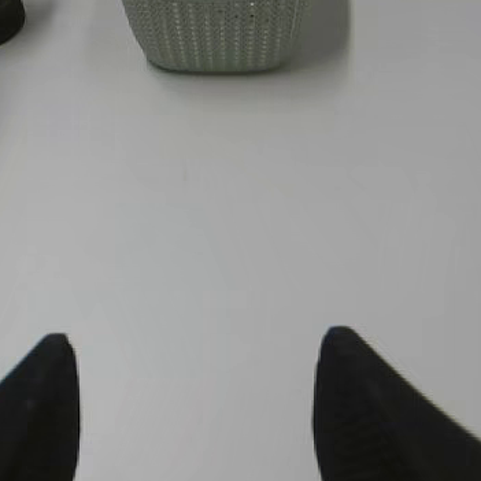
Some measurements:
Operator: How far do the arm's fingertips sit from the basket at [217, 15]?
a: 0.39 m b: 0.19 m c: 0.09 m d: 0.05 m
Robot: a
